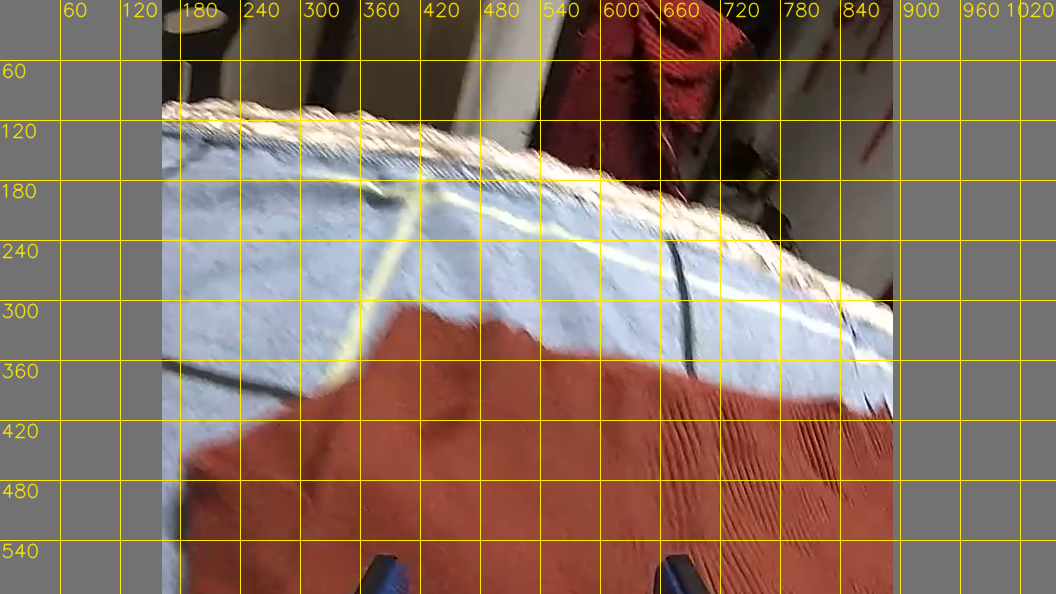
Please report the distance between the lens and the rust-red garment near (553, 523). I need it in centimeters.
16.9
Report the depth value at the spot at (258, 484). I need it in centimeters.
12.7
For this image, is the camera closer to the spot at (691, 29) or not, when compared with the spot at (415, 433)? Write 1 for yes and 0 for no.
0
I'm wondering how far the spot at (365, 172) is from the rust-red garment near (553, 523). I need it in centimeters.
24.2
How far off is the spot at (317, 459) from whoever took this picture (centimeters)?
15.4
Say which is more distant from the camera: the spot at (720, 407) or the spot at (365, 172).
spot at (365, 172)
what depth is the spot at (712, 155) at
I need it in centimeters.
103.3
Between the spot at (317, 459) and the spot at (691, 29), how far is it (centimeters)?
97.4
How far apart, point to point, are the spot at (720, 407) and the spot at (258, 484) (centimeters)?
20.8
